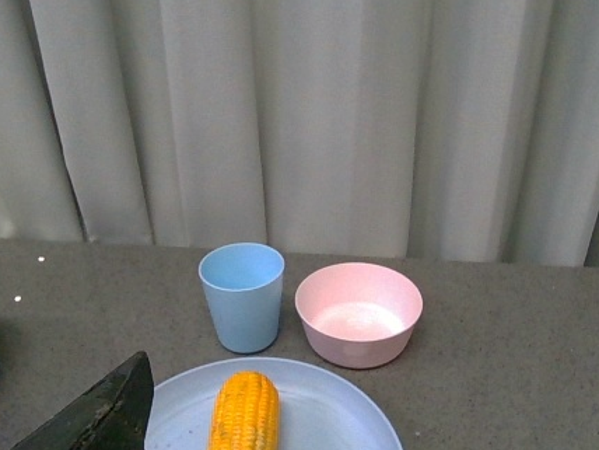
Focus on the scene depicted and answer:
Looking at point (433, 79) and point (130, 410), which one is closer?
point (130, 410)

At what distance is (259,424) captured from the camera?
0.386 m

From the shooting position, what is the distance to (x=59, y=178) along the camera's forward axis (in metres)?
0.663

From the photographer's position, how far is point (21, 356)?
1.724 ft

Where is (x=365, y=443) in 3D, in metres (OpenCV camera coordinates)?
(0.050, 0.164, 0.411)

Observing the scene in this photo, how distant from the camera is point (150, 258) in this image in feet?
2.201

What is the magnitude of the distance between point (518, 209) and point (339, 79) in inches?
10.86

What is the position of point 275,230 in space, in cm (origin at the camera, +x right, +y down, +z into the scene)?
(-2.9, 0.7, 68.2)

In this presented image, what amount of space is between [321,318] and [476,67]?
29.8 centimetres

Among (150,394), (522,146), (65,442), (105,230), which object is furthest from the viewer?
(105,230)

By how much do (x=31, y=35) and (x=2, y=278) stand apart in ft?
0.876

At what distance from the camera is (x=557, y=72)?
22.83 inches

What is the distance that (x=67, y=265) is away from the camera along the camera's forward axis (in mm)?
660

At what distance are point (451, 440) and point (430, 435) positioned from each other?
17 millimetres

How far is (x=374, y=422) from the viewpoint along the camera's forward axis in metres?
0.415

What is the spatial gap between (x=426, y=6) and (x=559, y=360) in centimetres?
36.5

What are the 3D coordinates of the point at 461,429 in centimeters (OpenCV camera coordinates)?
(13.0, 16.4, 43.6)

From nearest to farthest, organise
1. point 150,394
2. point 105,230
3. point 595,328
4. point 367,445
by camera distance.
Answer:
1. point 150,394
2. point 367,445
3. point 595,328
4. point 105,230

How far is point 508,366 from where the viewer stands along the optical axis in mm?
496

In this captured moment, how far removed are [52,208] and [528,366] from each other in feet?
1.832

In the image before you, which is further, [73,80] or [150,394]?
[73,80]

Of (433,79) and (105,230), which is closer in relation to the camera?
(433,79)

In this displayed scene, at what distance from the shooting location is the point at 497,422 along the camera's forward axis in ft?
1.445
